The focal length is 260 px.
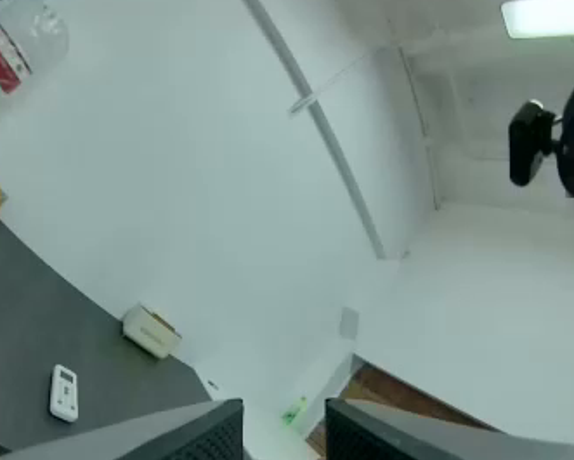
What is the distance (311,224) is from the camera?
4.823ft

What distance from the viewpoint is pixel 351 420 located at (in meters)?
0.082

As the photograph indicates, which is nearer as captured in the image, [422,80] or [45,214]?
[45,214]

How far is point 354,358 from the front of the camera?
1.662 m

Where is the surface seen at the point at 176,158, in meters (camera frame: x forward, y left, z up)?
(0.999, 0.439, 0.293)

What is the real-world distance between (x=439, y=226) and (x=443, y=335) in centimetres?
102.4

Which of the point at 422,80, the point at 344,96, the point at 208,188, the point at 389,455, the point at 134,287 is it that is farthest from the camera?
the point at 422,80

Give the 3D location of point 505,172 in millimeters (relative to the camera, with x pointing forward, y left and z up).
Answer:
(1743, -1720, 512)

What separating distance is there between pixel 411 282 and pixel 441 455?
2.031m

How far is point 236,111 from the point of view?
113.3 cm

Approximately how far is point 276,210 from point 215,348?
2.479ft

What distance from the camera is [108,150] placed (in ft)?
2.761

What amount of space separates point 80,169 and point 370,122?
5.111 feet

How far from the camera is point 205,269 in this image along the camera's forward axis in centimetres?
112.0

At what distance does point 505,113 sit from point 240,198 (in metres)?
1.948

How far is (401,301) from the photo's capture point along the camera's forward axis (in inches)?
69.55

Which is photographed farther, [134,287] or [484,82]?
[484,82]

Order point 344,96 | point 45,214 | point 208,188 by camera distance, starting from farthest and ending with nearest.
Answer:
point 344,96, point 208,188, point 45,214

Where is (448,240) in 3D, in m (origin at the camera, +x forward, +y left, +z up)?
(1.953, -1.317, -0.053)

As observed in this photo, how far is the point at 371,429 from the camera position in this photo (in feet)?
0.235

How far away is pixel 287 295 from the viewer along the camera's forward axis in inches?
55.82

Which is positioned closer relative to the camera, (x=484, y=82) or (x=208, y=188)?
(x=208, y=188)

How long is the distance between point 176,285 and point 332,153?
1.100 meters
